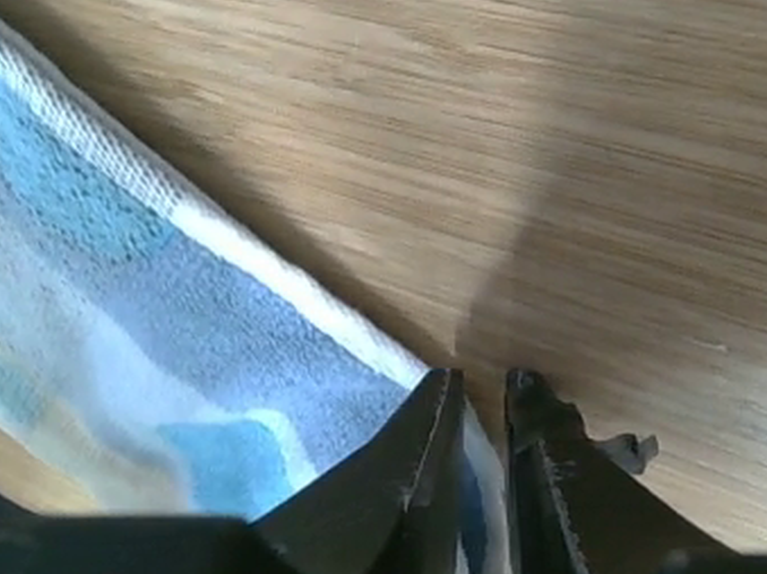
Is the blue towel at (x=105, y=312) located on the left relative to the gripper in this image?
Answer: Yep
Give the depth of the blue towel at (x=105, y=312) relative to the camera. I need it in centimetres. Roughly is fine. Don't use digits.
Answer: Eighteen centimetres
